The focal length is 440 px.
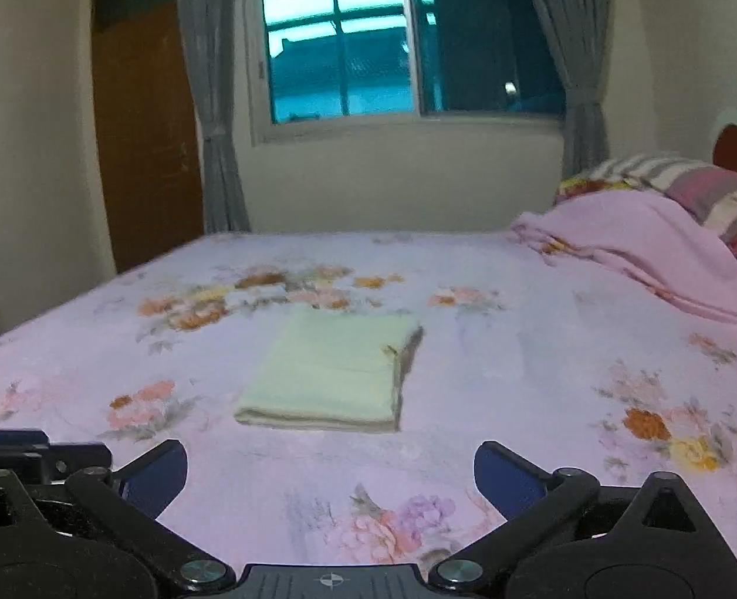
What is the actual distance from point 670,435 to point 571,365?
0.178m

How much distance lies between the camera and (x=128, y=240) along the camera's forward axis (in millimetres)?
2551

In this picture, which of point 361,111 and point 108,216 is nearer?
point 361,111

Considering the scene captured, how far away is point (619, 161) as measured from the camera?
1.094m

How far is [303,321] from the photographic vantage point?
2.295 feet

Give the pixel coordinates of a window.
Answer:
(391, 34)

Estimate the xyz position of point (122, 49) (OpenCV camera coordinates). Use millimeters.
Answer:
(-1512, -1651, 2148)

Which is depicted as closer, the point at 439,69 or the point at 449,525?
the point at 449,525

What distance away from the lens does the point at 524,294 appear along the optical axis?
800 mm

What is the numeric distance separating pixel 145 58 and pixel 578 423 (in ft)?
9.325

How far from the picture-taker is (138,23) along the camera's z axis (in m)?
2.067

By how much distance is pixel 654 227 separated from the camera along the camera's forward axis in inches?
30.57

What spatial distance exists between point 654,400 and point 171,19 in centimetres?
282.1

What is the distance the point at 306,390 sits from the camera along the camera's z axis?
507 millimetres

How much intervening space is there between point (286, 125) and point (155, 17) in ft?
3.870

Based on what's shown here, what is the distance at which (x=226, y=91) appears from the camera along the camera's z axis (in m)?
2.087

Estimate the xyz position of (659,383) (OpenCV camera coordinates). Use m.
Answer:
(0.387, 0.100, 0.479)

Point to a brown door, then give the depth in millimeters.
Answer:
[145,128], 2286 millimeters
